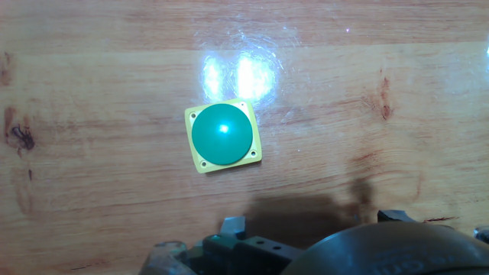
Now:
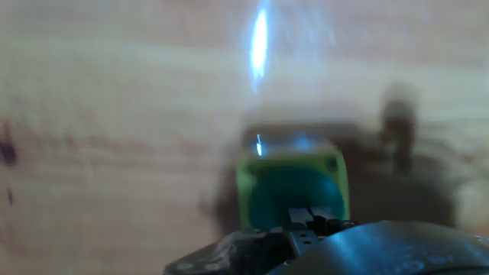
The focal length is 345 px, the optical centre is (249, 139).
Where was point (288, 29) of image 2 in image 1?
[217, 36]
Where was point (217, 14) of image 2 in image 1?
[170, 30]
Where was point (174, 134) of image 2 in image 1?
[147, 114]
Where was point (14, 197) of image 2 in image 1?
[31, 173]
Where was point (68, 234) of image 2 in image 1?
[73, 197]
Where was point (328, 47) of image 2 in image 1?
[245, 45]
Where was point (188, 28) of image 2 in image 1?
[151, 41]
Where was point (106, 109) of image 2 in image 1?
[98, 101]
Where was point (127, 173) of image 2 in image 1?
[115, 145]
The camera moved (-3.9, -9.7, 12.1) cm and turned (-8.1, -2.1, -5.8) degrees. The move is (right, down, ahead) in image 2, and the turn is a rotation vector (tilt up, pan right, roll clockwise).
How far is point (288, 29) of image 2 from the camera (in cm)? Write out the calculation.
Same point in image 1: (217, 36)
Lens distortion: small
Without the rotation = (217, 36) rotated by (8.1, 2.1, 5.8) degrees = (242, -22)
Parallax in y = -22 - 29 = -51 px
Pixels from centre = -22 - 139 = -161 px
Depth = (focal length * move down - pixels from centre * move ahead) / parallax = (345 * (-9.7) - (-161) * 12.1) / (-51) = (-3346.5 - (-1948.1)) / (-51) = -1398.4 / (-51) = 27.4 cm
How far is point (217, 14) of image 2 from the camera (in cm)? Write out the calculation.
Same point in image 1: (170, 30)
Lens distortion: small
Without the rotation = (170, 30) rotated by (8.1, 2.1, 5.8) degrees = (193, -33)
Parallax in y = -33 - 14 = -47 px
Pixels from centre = -33 - 139 = -172 px
Depth = (focal length * move down - pixels from centre * move ahead) / parallax = (345 * (-9.7) - (-172) * 12.1) / (-47) = (-3346.5 - (-2081.2)) / (-47) = -1265.3 / (-47) = 26.9 cm
